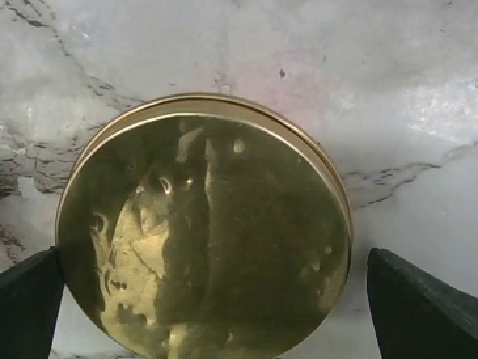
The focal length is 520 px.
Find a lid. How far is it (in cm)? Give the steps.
Position in the image: (204, 231)
Endpoints: (74, 168), (337, 299)
Size in the image = √((337 − 74)² + (299 − 168)²) = 294 px
Physical size ≈ 8.0 cm
Distance from the camera = focal length × physical size ÷ size in the image = 520 × 8.0 ÷ 294 = 14.1 cm
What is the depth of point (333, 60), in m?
0.13
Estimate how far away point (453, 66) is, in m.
0.13
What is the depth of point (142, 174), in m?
0.13
